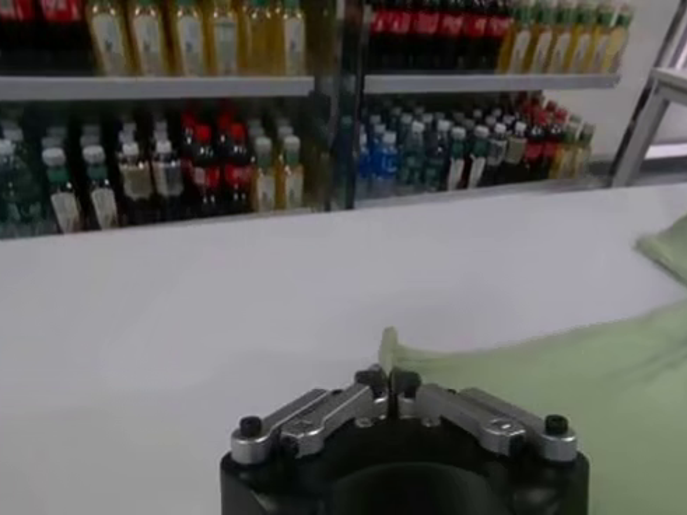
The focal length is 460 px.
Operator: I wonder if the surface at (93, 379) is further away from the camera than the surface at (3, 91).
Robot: no
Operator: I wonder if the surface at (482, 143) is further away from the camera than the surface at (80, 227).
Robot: yes
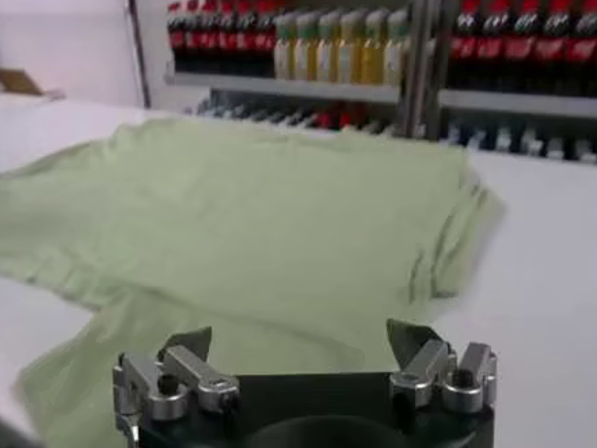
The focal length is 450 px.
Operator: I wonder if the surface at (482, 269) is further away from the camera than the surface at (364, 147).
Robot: no
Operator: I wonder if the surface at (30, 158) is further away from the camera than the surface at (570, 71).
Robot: no
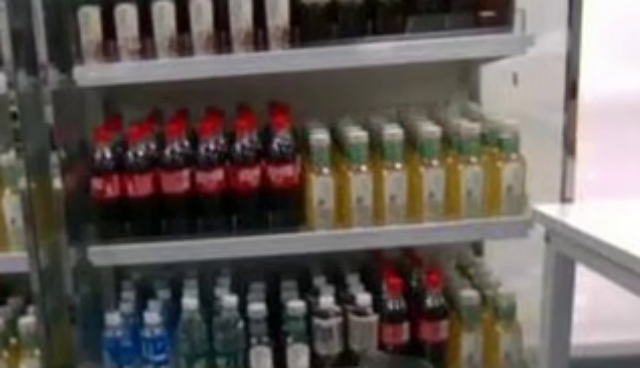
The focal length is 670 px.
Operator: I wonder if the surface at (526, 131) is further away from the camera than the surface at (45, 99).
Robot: yes
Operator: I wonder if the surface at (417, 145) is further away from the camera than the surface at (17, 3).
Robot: yes
